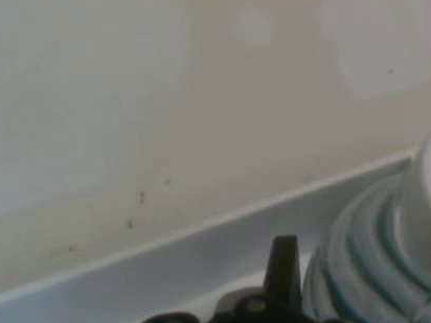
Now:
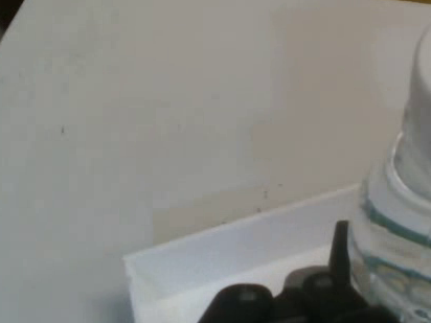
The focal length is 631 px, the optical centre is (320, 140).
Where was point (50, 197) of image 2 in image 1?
out of view
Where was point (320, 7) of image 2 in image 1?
out of view
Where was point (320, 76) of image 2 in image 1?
[229, 5]
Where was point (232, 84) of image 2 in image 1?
[91, 14]
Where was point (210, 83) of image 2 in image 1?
[55, 12]
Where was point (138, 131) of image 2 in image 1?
out of view
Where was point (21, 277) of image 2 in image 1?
out of view
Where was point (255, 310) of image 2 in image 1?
on the gripper
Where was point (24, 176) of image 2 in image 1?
out of view
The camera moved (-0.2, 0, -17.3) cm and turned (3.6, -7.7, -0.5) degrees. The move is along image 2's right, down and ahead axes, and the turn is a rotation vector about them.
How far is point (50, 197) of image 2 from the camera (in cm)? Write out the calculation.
Match in image 1: out of view, so can't triangulate
Depth by eye ≈ 49.1 cm
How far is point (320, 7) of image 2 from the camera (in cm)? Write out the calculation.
Match in image 1: out of view, so can't triangulate
Depth by eye ≈ 59.4 cm
